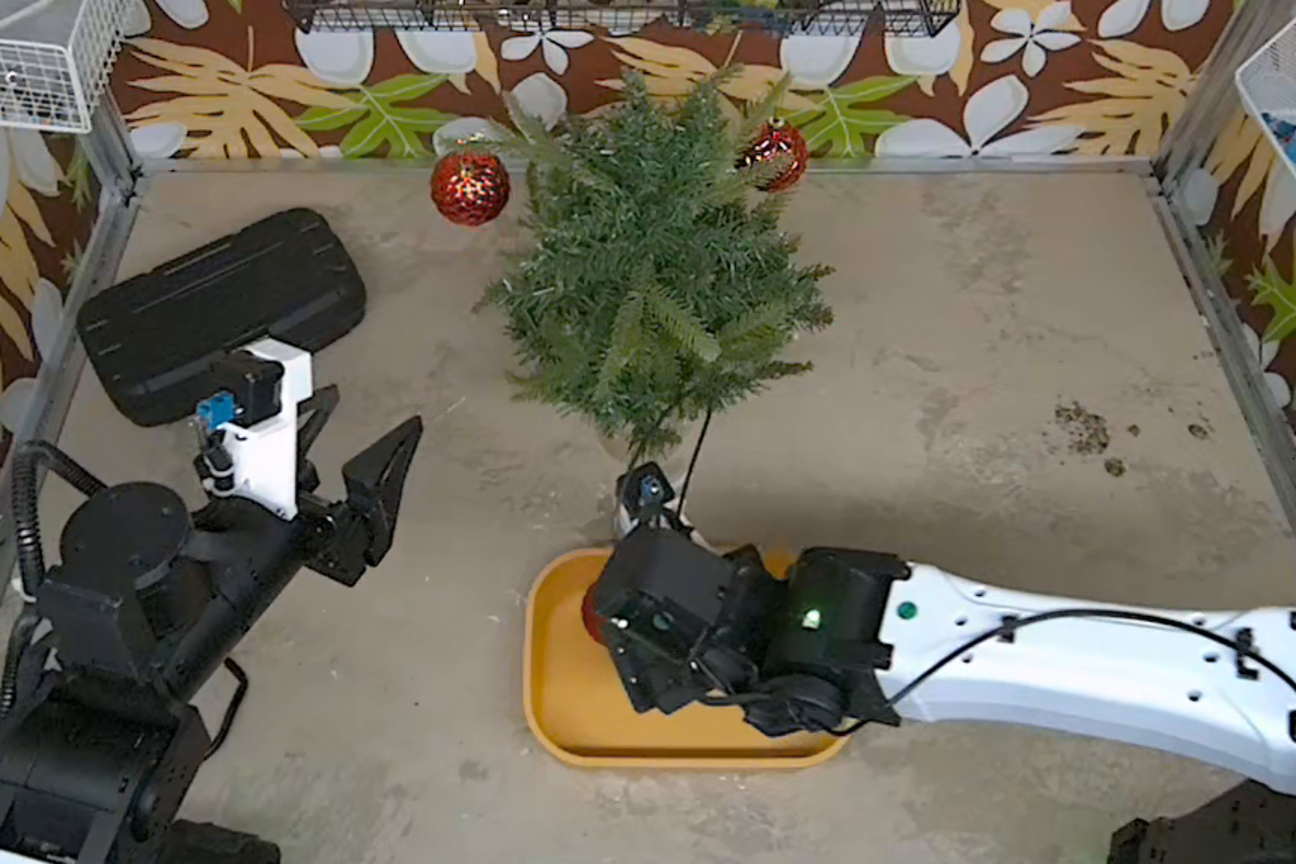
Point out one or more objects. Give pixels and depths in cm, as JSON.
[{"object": "small green christmas tree", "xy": [649, 280], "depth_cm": 77.3}]
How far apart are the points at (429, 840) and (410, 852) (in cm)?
1.6
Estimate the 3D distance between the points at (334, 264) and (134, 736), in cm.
60.7
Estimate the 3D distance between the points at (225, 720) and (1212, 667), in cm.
69.7
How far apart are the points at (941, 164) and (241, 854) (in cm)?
98.5
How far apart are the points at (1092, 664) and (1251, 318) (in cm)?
82.2
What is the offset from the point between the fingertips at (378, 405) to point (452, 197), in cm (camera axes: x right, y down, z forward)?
3.7, -13.5, 7.1
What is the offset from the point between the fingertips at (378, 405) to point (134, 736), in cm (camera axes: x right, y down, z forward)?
-7.9, 13.3, -17.6
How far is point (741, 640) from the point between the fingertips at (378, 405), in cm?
26.1
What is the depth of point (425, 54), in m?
1.164
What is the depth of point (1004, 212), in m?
1.196
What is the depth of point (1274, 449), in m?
1.042
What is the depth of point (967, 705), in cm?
51.7
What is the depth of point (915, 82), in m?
1.193
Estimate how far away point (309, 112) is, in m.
1.219
